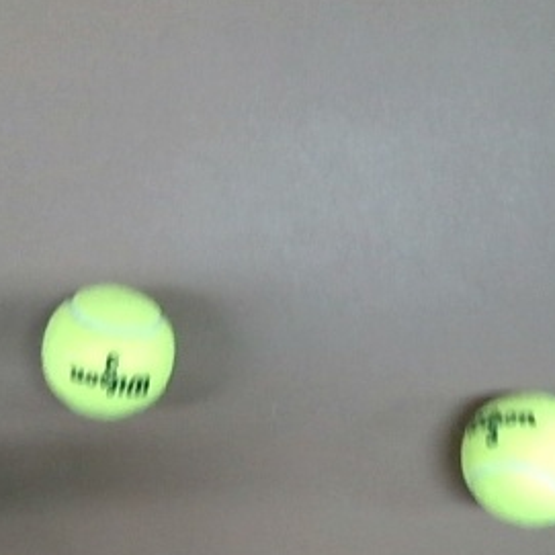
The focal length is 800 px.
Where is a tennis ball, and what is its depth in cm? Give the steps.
Position in the image: (109, 338)
Endpoints: (107, 285), (107, 418)
Apparent size = 418 - 285 = 133 px
Physical size ~ 6.8 cm
Depth = focal length * physical size / apparent size = 800 * 6.8 / 133 = 40.9 cm
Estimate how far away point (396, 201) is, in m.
0.43
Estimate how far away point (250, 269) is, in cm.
44.1
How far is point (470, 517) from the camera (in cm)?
45.5
